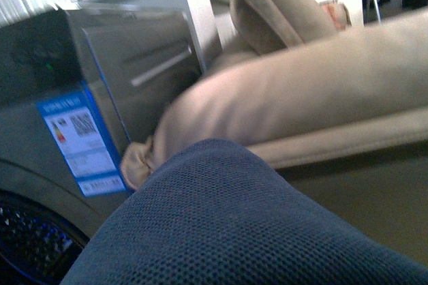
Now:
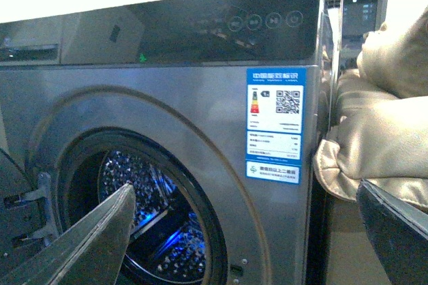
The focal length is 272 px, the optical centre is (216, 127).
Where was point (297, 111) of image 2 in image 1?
[94, 130]
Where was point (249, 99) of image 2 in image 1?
[51, 130]
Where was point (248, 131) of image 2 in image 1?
[65, 157]
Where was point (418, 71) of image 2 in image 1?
[255, 32]
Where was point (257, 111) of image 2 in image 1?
[63, 139]
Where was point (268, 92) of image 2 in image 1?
[63, 120]
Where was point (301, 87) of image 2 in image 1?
[86, 108]
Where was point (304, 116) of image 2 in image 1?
[102, 133]
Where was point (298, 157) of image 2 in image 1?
[114, 168]
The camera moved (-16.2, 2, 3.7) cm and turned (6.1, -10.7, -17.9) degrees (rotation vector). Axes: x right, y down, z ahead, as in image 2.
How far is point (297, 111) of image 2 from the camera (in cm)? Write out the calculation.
Same point in image 1: (94, 130)
Lens distortion: small
Without the rotation = (94, 130) rotated by (-6.1, 10.7, 17.9) degrees = (150, 130)
Parallax in x = 150 - 297 = -147 px
Pixels from centre = 150 - 216 = -66 px
Depth = (focal length · move right - pixels from centre · move ahead) / parallax = (272 · (-16.2) - (-66) · 3.7) / (-147) = (-4406.4 - (-244.2)) / (-147) = -4162.2 / (-147) = 28.3 cm
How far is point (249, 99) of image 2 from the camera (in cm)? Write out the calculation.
Same point in image 1: (51, 130)
Lens distortion: small
Without the rotation = (51, 130) rotated by (-6.1, 10.7, 17.9) degrees = (116, 118)
Parallax in x = 116 - 249 = -133 px
Pixels from centre = 116 - 216 = -100 px
Depth = (focal length · move right - pixels from centre · move ahead) / parallax = (272 · (-16.2) - (-100) · 3.7) / (-133) = (-4406.4 - (-370)) / (-133) = -4036.4 / (-133) = 30.3 cm
